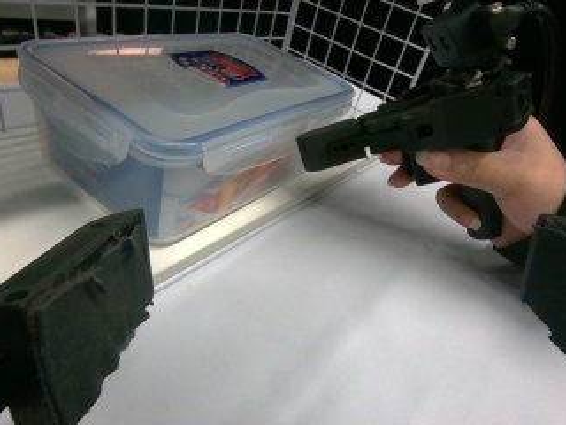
camera to point [529, 234] distance pls
Answer:
247mm
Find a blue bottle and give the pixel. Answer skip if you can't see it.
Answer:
skip
What is the depth value of point [147, 333]?
Answer:
186mm
Work out how far the container near [183, 124] is from point [71, 160]. Answer skip if you can't see it.
Answer:
80mm
